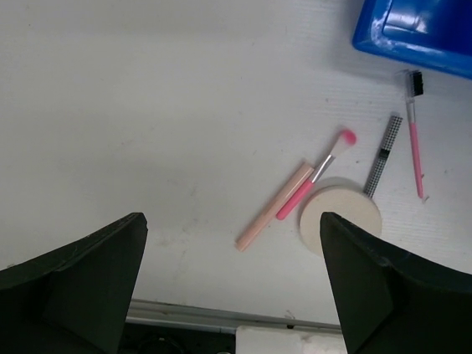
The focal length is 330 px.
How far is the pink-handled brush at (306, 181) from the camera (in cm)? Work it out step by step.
Real span ≈ 11.8 cm
Endpoints: (278, 212), (353, 132)
Apparent span = √((353 − 278)² + (212 − 132)²) = 110 px
Depth = focal length × real span ÷ apparent span = 330 × 11.8 ÷ 110 = 35.4 cm
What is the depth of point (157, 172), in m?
0.38
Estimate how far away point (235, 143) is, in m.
0.36
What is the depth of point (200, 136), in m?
0.36
